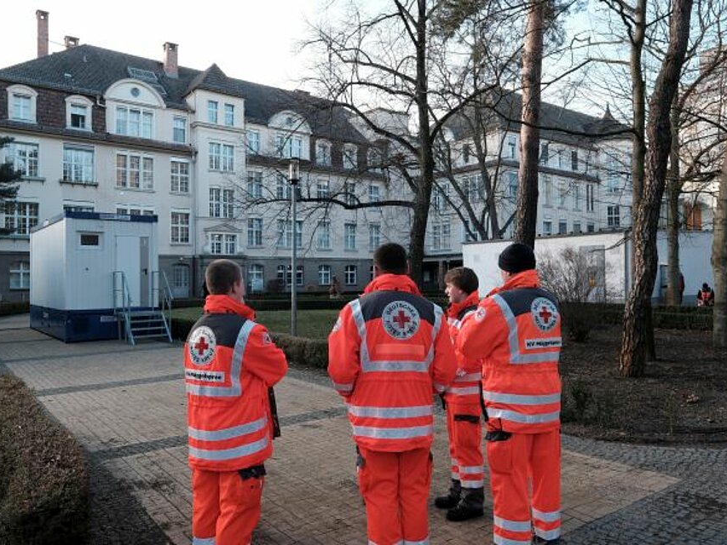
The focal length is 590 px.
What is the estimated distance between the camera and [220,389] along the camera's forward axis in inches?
132

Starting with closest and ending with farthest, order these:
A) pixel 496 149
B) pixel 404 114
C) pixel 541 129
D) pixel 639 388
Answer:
pixel 639 388 → pixel 541 129 → pixel 404 114 → pixel 496 149

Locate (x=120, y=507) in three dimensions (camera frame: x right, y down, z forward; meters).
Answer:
(-1.94, 1.88, 4.67)

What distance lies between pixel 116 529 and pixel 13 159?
119 feet

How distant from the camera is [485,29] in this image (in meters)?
10.5

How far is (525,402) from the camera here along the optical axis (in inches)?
142

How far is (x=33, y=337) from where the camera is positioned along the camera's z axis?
60.1 feet

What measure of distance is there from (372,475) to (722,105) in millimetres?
18907

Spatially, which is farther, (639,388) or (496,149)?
(496,149)

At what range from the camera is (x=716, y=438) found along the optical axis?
6.55 metres

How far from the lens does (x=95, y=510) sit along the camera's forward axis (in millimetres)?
4592

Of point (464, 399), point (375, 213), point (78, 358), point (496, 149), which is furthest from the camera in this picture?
point (375, 213)

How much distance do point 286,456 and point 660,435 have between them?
13.7 ft

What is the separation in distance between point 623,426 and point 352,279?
4345 centimetres

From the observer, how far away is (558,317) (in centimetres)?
393

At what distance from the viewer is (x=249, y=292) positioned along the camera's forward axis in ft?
135

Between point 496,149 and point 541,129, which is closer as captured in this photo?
point 541,129

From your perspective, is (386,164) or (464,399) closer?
(464,399)

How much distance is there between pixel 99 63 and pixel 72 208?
434 inches

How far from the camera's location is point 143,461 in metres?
5.83

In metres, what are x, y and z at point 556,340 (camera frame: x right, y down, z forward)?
(1.26, 0.44, 3.84)

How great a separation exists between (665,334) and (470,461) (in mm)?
14801

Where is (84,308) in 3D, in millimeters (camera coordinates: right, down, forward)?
(-7992, 1039, 16776)
